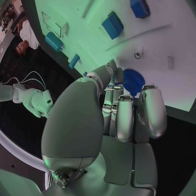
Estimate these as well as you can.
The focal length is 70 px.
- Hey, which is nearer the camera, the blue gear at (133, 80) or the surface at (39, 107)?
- The blue gear at (133, 80)
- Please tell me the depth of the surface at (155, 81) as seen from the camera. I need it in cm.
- 11.7 cm
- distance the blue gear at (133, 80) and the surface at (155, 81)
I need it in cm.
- 5.0 cm
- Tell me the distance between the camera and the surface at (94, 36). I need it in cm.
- 10.9 cm
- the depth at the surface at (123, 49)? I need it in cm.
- 11.1 cm
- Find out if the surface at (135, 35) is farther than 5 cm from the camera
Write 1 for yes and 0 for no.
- 1
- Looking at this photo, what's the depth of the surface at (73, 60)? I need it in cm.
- 18.7 cm
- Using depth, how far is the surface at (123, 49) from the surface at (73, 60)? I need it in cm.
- 14.4 cm
